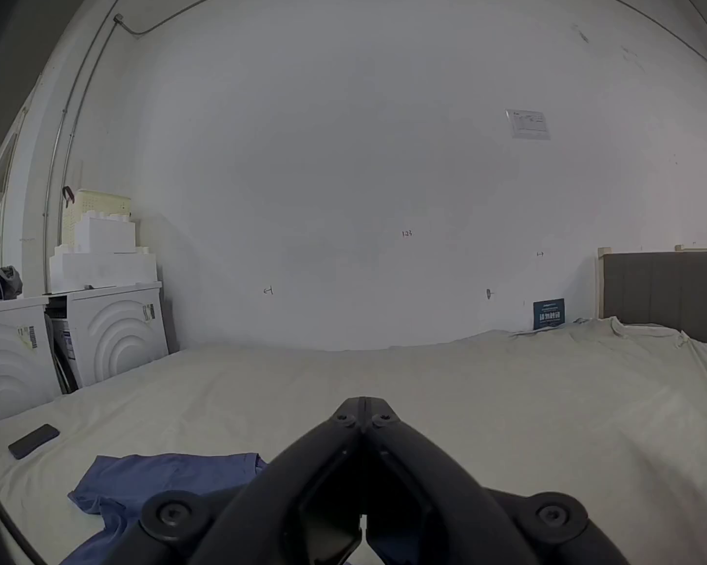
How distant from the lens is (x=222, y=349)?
1177 millimetres

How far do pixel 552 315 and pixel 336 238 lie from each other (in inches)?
42.10

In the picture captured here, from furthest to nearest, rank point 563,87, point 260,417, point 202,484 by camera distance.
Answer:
point 563,87 > point 260,417 > point 202,484

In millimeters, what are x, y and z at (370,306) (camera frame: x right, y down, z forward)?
(71, 103, 1189)

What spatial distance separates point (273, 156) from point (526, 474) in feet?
4.731

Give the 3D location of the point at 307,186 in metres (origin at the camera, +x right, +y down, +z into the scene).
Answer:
(-0.211, -0.438, 1.199)

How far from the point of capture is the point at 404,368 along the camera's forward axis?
840 mm

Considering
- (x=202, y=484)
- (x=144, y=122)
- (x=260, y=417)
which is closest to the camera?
(x=202, y=484)

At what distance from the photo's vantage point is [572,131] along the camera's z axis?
0.986 m

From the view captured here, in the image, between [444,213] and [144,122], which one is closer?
[444,213]

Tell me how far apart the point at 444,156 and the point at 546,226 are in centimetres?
57.6

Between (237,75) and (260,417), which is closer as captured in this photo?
(260,417)

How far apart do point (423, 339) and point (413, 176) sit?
2.343ft

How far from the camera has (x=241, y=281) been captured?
127.4cm

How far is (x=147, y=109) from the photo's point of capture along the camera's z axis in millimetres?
1331

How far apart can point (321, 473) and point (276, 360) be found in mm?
1012

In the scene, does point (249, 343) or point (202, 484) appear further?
point (249, 343)

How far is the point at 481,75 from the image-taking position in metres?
1.039

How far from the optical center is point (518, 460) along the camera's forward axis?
33.9cm

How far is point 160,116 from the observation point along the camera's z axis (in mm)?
1312

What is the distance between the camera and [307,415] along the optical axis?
0.585 meters

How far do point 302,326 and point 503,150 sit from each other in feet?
4.079

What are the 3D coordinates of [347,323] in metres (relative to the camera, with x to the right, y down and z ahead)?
(-0.028, 0.182, 1.207)
